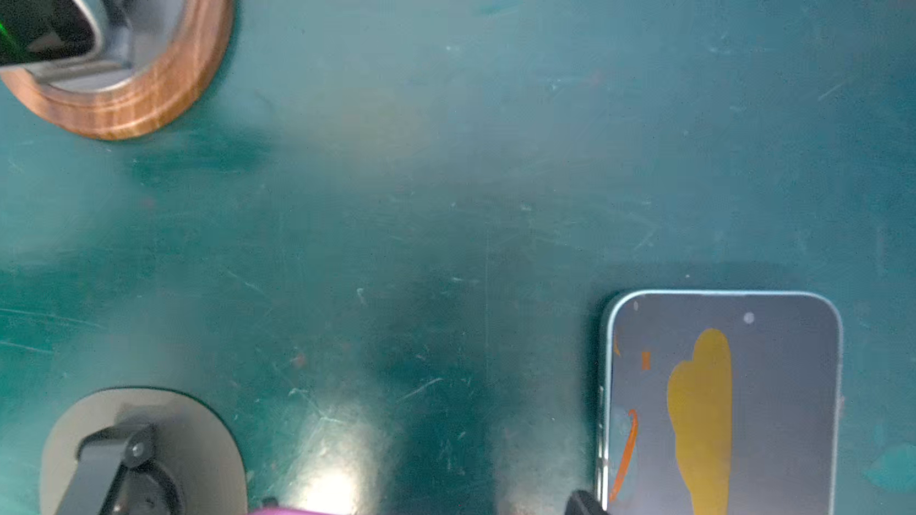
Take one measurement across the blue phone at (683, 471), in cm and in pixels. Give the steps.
Real span ≈ 7.7 cm
Edges: (596, 469), (833, 477)
Span in the image = √((833 - 596)² + (477 - 469)²) = 237 px
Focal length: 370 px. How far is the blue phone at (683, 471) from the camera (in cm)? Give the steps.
Depth = focal length · real span / span in the image = 370 · 7.7 / 237 = 12.0 cm
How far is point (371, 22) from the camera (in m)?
0.131
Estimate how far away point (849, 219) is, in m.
0.123
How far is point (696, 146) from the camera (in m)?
0.125
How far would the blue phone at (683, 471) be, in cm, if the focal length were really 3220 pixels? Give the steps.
Depth = focal length · real span / span in the image = 3220 · 7.7 / 237 = 104.6 cm
